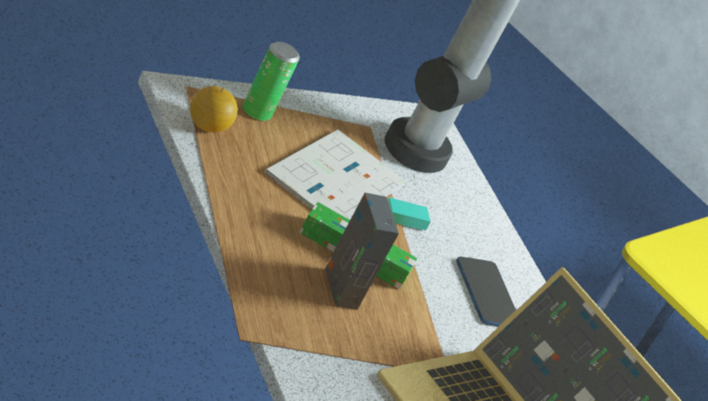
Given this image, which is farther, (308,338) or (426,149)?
(426,149)

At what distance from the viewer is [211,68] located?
519.9 centimetres

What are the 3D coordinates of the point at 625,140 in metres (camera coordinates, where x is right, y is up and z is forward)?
(0.791, 0.174, 5.792)

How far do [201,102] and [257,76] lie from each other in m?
0.135

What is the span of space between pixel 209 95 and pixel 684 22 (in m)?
2.710

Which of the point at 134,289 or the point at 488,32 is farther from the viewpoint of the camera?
the point at 134,289

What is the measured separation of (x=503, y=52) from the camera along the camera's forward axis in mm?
5909

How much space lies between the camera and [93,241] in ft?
14.597

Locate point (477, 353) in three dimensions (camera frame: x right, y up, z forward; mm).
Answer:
(190, -236, 3070)

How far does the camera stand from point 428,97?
132.40 inches

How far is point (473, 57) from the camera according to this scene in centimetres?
331.7

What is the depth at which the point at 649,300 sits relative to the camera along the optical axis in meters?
5.182

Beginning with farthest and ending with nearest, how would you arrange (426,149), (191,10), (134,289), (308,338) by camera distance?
(191,10)
(134,289)
(426,149)
(308,338)

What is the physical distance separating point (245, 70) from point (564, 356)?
2402 millimetres

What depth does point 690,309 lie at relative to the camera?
14.243 feet

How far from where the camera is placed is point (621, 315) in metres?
5.074

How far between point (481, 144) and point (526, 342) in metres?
2.437
